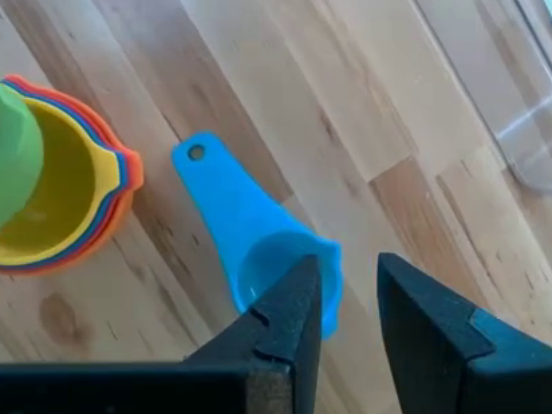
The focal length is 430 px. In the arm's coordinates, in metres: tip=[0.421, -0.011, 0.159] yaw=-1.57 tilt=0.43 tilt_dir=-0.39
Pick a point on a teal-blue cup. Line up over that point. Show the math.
Teal-blue cup: pixel (257, 244)
Where the gripper would land: (290, 237)
Gap right in the image ≈ -0.018 m
Gap up in the image ≈ -0.004 m
Image right, in the arm's axes = (cos(yaw), sin(yaw)) = (cos(-1.57), sin(-1.57)) = (0.001, -1.000)
Image up, in the arm's axes = (-sin(yaw), cos(yaw)) = (1.000, 0.001)
Move = gap right · image right + gap up · image up = -0.018 · (0.001, -1.000) + (-0.004) · (1.000, 0.001) = (-0.004, 0.018) m
Goal = tip + move = (0.421, -0.011) + (-0.004, 0.018) = (0.417, 0.007) m
Length of the move = √((-0.004)² + 0.018²) = 0.018 m
Already lined up (within 0.02 m)? 0.018 < 0.02, so yes
